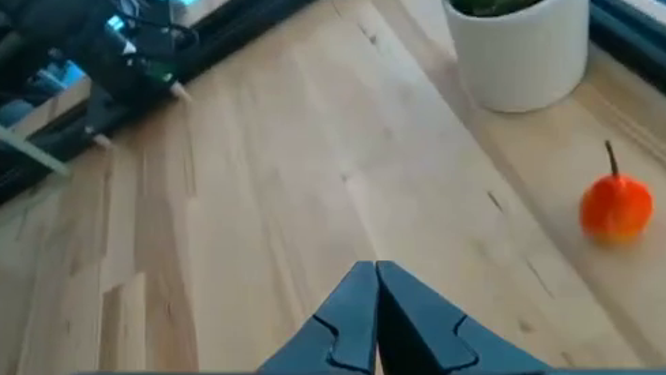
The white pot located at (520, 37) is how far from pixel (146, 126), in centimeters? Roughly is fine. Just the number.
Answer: 39
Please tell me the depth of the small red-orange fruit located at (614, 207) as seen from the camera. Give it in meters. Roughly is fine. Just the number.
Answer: 0.20
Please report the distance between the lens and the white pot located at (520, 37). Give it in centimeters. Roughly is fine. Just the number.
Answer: 23
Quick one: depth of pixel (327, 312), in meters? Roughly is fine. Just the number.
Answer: 0.07
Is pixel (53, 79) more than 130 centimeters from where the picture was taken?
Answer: No.
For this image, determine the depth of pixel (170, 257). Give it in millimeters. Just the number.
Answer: 349
